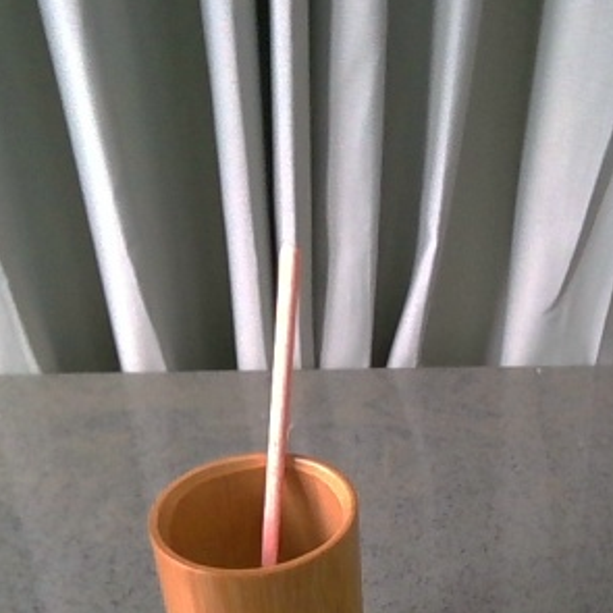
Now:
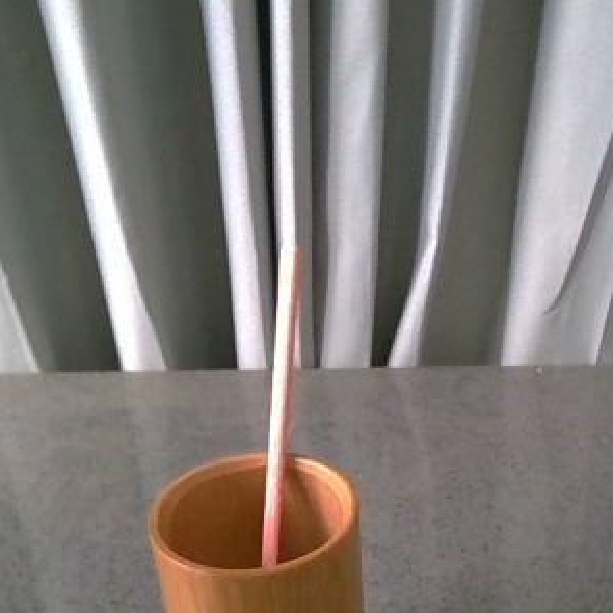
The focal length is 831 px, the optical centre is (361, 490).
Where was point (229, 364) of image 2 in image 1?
[229, 365]
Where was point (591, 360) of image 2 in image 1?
[590, 361]
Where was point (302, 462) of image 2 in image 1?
[301, 462]
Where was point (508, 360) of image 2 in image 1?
[507, 361]
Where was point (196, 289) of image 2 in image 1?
[196, 290]
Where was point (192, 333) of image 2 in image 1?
[192, 334]
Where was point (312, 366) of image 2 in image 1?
[312, 367]
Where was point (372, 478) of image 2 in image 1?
[372, 479]
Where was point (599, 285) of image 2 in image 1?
[598, 286]
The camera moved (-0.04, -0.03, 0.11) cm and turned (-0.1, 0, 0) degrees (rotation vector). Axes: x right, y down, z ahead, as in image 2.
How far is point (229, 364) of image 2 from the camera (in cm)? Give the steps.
Match in image 1: (229, 365)
Lens distortion: small
With the camera's turn undone = (229, 365) rotated by (0.1, 0, 0) degrees = (229, 364)
Disparity in x = 229 - 229 = 0 px, too small to triangulate
Depth by eye ~ 74.7 cm
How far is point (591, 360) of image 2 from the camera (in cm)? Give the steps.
Match in image 1: (590, 361)
Lens distortion: small
With the camera's turn undone = (590, 361) rotated by (0.1, 0, 0) degrees = (590, 360)
Disparity in x = 590 - 591 = -1 px, too small to triangulate
Depth by eye ~ 70.2 cm
